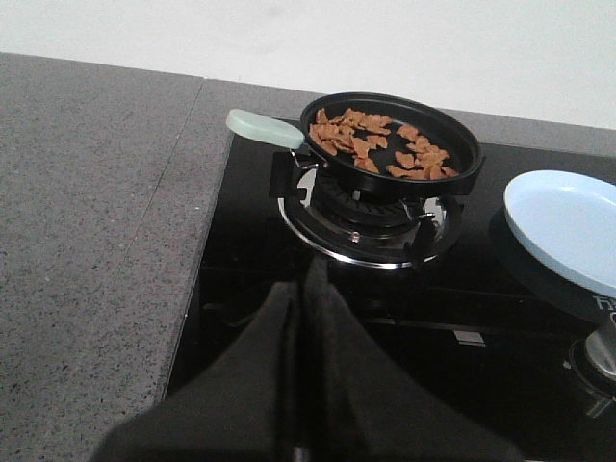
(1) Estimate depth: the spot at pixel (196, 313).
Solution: Approximately 13.8 in.
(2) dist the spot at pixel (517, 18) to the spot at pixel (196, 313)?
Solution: That's roughly 22.1 in.
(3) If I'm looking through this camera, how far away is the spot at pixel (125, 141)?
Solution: Close to 20.7 in.
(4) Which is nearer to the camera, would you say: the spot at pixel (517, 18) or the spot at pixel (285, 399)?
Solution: Closer: the spot at pixel (285, 399)
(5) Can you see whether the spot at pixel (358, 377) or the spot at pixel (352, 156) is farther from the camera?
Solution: The spot at pixel (352, 156) is deeper.
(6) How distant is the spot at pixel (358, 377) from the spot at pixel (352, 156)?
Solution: My estimate is 14.1 in.
